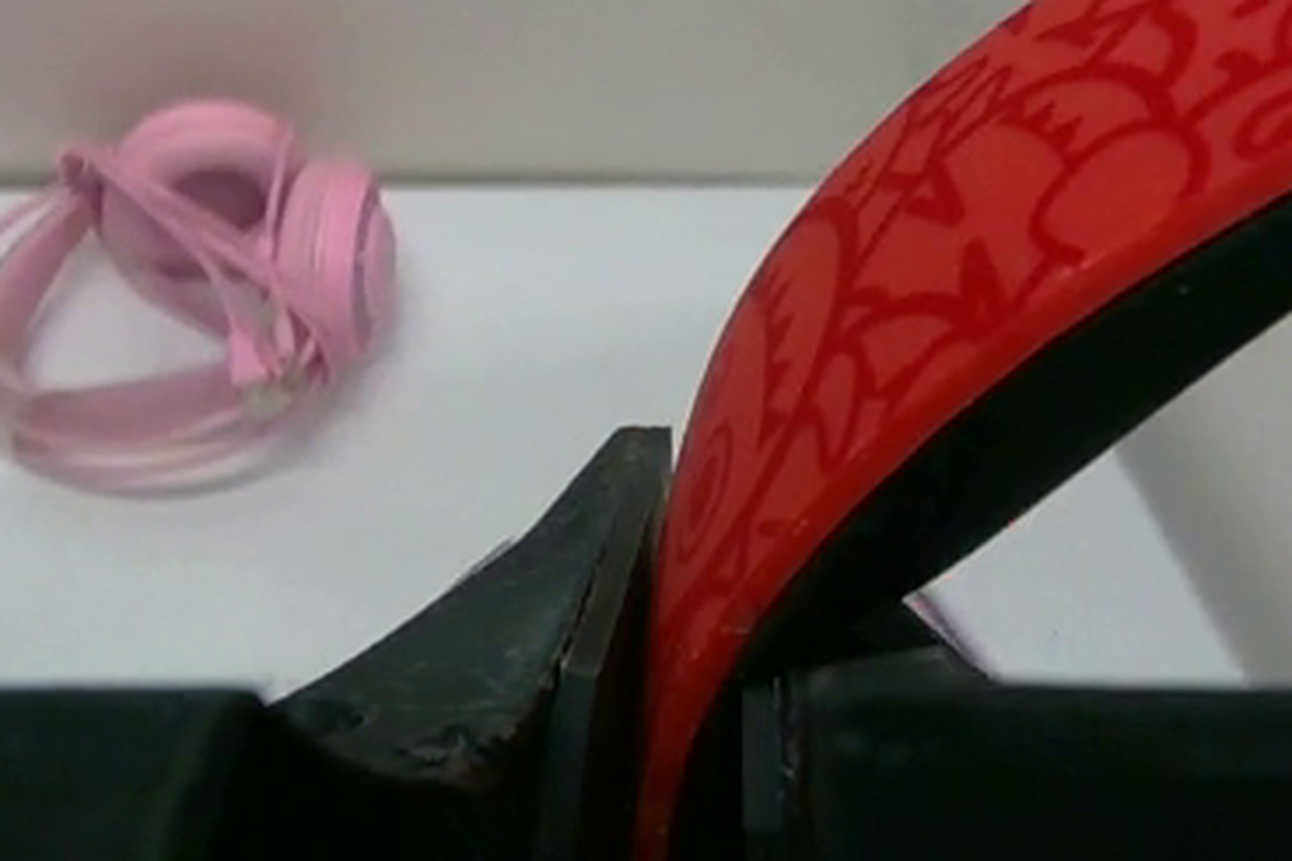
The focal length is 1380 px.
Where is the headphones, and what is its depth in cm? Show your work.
Location: (246, 236)
Opposite edges: (16, 458), (307, 155)
Size in pixels = √((307 - 16)² + (458 - 155)²) = 420 px
Real size ≈ 19.7 cm
Depth = focal length × real size / size in pixels = 1380 × 19.7 / 420 = 64.7 cm
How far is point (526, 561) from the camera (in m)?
0.105
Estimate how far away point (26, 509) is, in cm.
63.0
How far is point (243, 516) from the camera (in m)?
0.666
